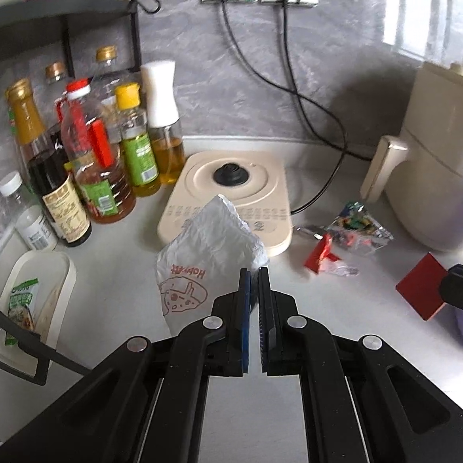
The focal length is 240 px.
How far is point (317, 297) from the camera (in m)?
0.260
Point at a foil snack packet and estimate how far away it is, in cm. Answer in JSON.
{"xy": [359, 224], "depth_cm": 28.8}
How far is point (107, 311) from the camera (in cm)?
23.2
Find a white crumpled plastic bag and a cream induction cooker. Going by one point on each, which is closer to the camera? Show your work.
White crumpled plastic bag: pixel (208, 246), depth: about 14.9 cm
Cream induction cooker: pixel (230, 182), depth: about 36.7 cm
Comparison: 14.9 < 36.7
Closer to the camera: white crumpled plastic bag
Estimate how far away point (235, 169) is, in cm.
36.8
